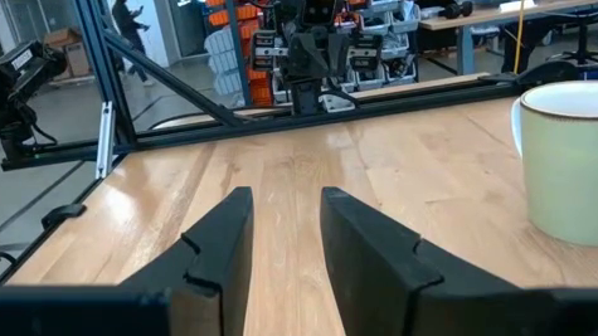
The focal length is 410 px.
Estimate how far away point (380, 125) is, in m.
0.677
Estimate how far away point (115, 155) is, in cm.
77.5
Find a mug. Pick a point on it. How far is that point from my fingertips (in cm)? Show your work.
Where the fingertips would meet: at (283, 202), depth ~ 10.9 cm
Mug: at (577, 118), depth ~ 29.8 cm
Forward = object depth - fingertip depth = 29.8 - 10.9 = 18.9 cm
Right of the fingertips ~ 23.6 cm
Down from the fingertips ~ -2.9 cm
Straight-line distance = sqrt(forward**2 + right**2 + down**2) = sqrt(18.9**2 + 23.6**2 + (-2.9)**2) = 30.4 cm
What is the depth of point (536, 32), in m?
2.025
